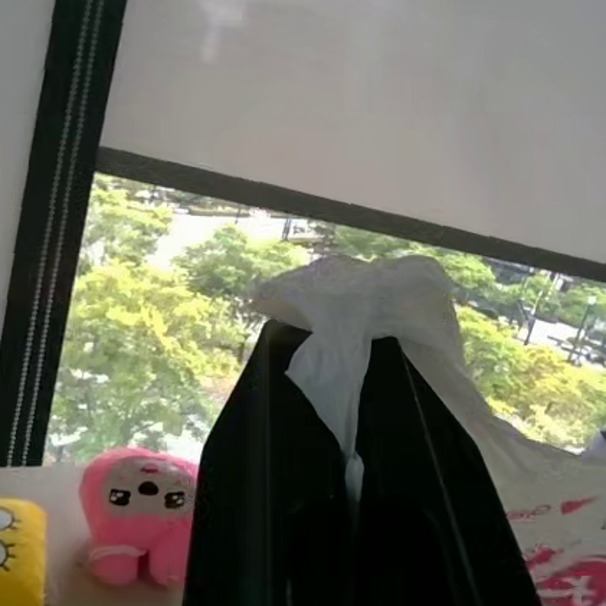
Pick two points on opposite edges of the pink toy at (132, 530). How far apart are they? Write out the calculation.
True size ≈ 9.7 cm
Endpoints: (126, 583), (142, 447)
Size in the image = √((142 − 126)² + (583 − 447)²) = 137 px
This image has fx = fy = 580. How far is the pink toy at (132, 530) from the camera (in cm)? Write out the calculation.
Distance = focal length × true size / size in the image = 580 × 9.7 / 137 = 41.1 cm
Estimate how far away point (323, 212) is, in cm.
80.2
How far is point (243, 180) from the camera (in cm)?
75.8
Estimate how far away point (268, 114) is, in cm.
72.5
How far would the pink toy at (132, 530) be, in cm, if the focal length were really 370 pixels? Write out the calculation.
Distance = focal length × true size / size in the image = 370 × 9.7 / 137 = 26.2 cm
